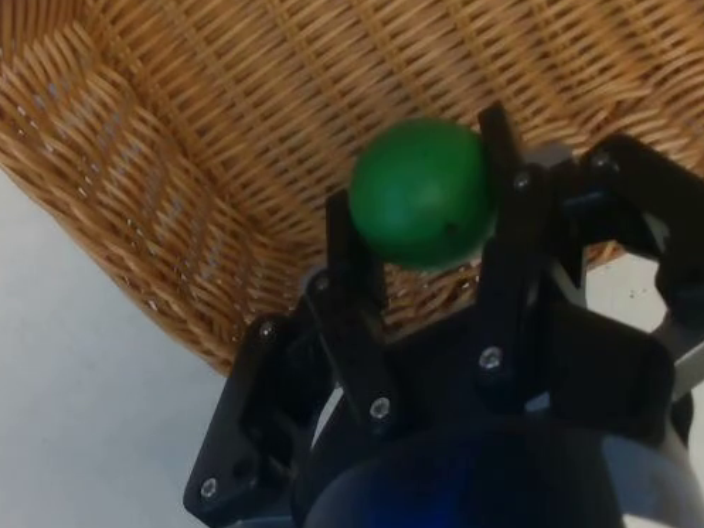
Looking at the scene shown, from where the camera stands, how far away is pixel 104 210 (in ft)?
0.957

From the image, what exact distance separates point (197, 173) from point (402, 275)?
86mm

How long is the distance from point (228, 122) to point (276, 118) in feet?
0.060

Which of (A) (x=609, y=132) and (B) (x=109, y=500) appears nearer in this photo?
(A) (x=609, y=132)

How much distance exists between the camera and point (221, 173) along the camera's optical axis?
327 mm

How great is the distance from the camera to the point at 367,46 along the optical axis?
0.986 ft

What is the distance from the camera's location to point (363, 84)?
308 millimetres

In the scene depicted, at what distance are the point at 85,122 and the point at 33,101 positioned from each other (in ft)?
0.065

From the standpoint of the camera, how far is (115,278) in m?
0.299

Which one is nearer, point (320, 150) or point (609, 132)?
point (609, 132)

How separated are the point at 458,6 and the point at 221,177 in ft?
0.348

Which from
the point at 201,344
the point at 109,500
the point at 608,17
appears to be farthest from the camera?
the point at 109,500

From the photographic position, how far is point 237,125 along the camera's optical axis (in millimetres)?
318

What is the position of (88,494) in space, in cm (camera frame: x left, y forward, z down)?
(14.2, 45.7, 12.4)

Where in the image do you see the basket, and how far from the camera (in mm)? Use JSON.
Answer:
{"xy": [155, 133], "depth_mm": 315}

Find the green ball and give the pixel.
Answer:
(421, 193)

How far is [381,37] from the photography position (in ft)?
0.981

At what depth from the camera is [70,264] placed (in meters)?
0.374

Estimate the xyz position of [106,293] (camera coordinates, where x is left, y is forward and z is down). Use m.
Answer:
(0.109, 0.382, 0.013)
